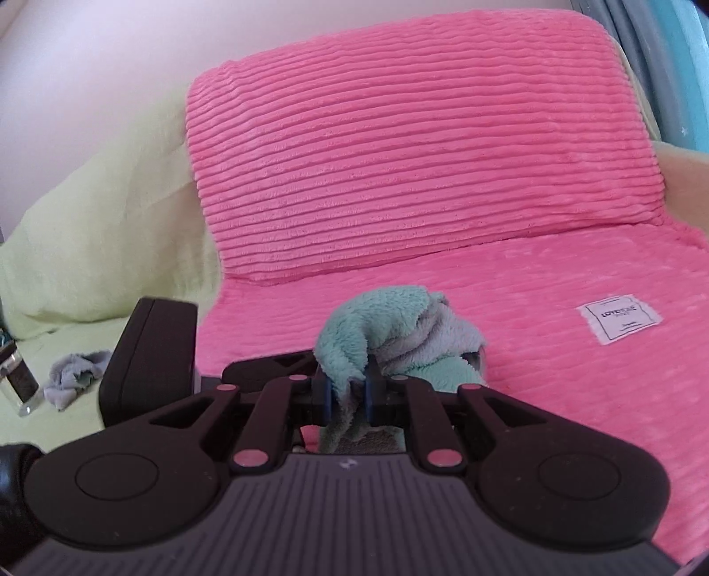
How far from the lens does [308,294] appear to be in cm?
51.9

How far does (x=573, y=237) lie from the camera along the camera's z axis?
448mm

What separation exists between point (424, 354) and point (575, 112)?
54.8 cm

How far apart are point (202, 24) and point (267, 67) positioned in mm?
381

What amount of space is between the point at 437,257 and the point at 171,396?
464 millimetres

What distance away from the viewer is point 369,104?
0.46 metres

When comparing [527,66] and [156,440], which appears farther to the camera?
[527,66]

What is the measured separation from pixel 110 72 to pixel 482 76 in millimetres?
953

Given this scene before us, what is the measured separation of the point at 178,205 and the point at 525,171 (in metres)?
0.65

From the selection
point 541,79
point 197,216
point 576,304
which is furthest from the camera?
point 197,216

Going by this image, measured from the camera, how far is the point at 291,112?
0.48m

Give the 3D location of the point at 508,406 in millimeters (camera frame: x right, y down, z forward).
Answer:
(42, 31, 75)

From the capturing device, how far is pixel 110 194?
2.042ft

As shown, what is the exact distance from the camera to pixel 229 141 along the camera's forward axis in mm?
521

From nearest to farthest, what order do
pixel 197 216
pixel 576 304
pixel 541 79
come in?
1. pixel 576 304
2. pixel 541 79
3. pixel 197 216

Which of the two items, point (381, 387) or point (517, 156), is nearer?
point (381, 387)

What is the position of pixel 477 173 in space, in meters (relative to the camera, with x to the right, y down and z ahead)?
(0.200, -0.175, 0.465)

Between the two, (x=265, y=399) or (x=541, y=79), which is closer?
(x=265, y=399)

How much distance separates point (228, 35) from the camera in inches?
24.11

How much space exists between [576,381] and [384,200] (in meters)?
0.38

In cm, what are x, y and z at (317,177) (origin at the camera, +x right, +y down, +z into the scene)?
(-4.8, -17.3, 51.0)

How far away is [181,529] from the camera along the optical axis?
0.04m

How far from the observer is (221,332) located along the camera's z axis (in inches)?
18.91
